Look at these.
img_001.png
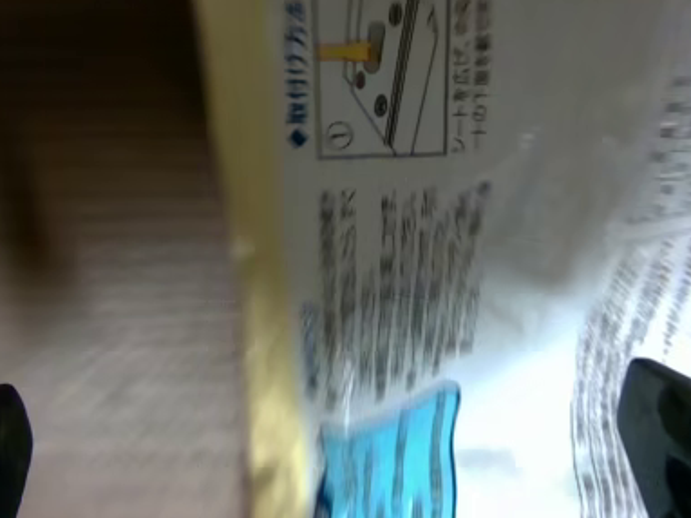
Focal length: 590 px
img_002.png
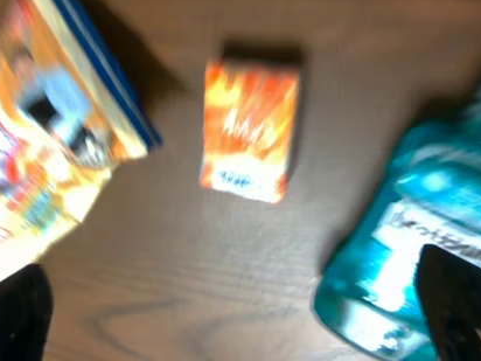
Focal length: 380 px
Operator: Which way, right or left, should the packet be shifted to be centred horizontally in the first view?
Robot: Left.
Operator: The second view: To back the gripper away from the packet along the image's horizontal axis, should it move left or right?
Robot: Right.
